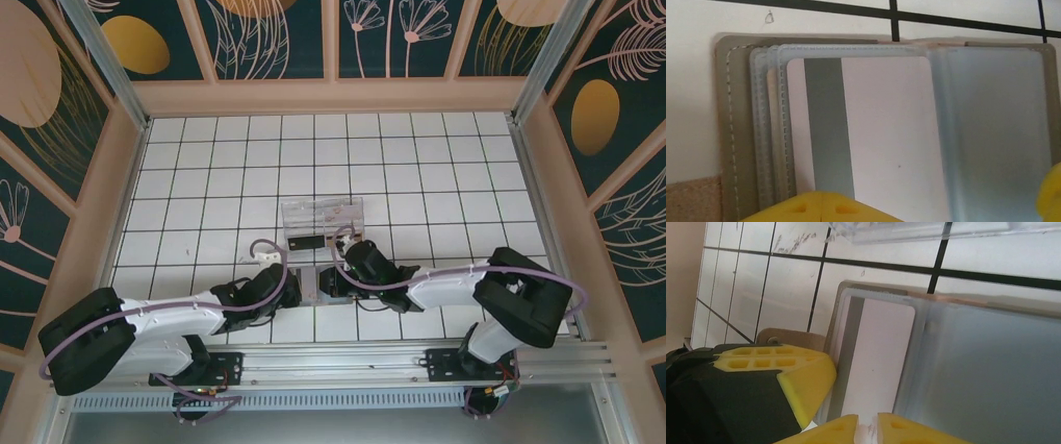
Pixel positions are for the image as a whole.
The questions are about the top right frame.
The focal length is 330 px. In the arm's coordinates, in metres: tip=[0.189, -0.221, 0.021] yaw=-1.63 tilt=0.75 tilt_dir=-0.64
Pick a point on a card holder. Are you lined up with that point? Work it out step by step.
Card holder: pixel (993, 153)
Going straight down, the gripper lands at: (802, 200)
Offset right in the image ≈ 0.082 m
Offset up in the image ≈ 0.013 m
Image right, in the arm's axes = (cos(yaw), sin(yaw)) = (cos(-1.63), sin(-1.63)) = (-0.059, -0.998)
Image up, in the arm's axes = (-sin(yaw), cos(yaw)) = (0.998, -0.059)
Move = offset right × image right + offset up × image up = 0.082 × (-0.059, -0.998) + 0.013 × (0.998, -0.059) = (0.008, -0.083) m
Target = tip + move = (0.189, -0.221) + (0.008, -0.083) = (0.197, -0.304) m
Length of the move = √(0.008² + (-0.083)²) = 0.083 m
Lined up (within 0.02 m)? 0.083 ≥ 0.02, so no
